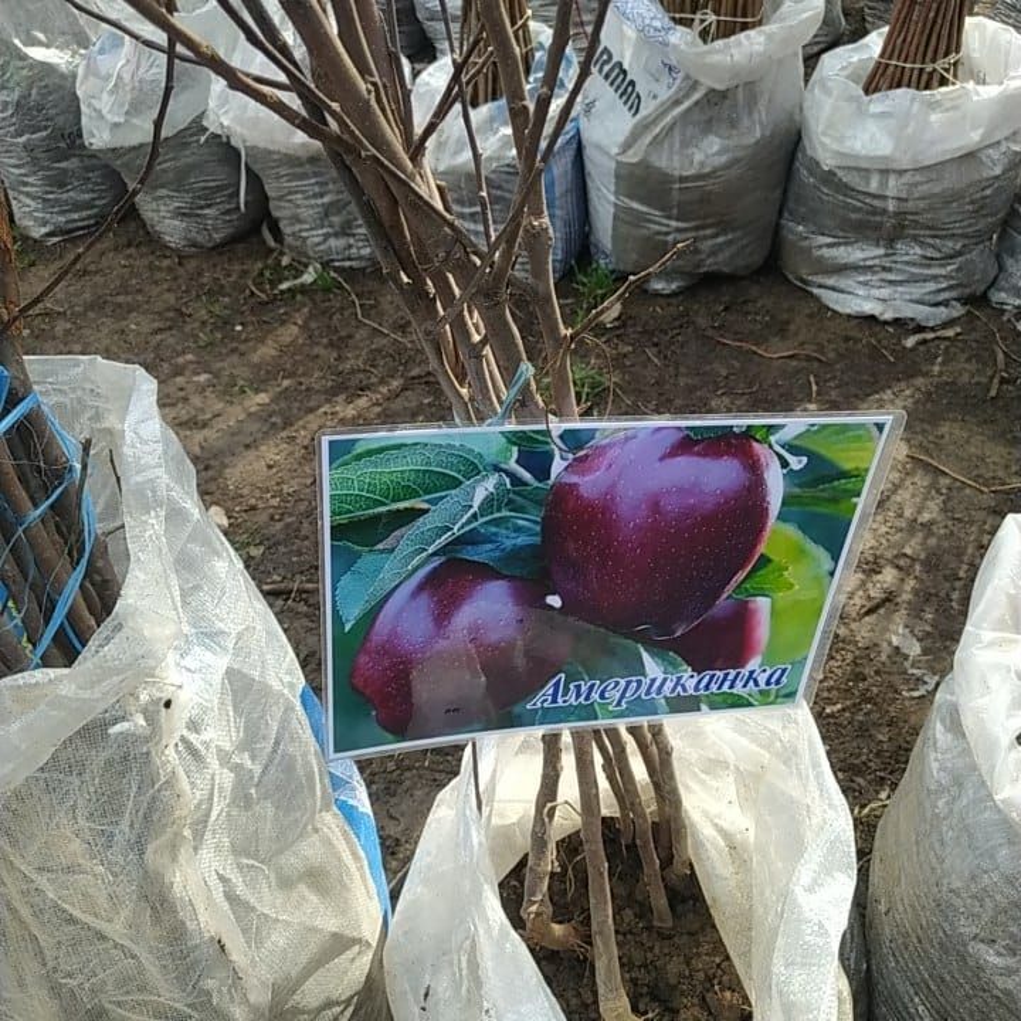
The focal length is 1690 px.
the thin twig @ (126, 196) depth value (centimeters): 91.7
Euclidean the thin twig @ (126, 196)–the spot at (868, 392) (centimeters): 128.7
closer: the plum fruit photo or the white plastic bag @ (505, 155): plum fruit photo
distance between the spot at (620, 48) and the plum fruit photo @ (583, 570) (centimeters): 125.8
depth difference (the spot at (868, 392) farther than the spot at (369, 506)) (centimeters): 115.2
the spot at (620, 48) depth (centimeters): 204.5
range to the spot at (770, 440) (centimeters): 90.9
